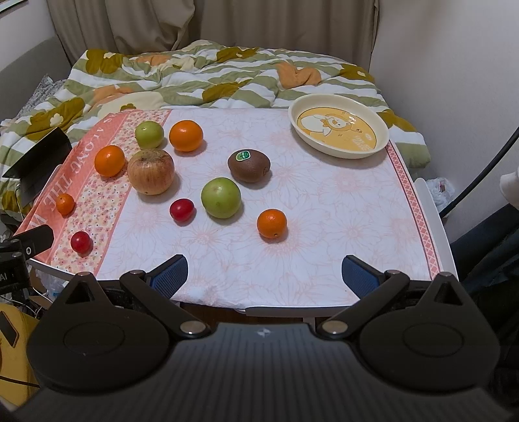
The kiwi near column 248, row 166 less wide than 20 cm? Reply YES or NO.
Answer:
YES.
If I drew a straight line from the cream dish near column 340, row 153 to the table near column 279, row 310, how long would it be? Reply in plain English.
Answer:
I get 25.5 cm.
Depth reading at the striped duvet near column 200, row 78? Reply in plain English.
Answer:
I'd say 93.0 cm.
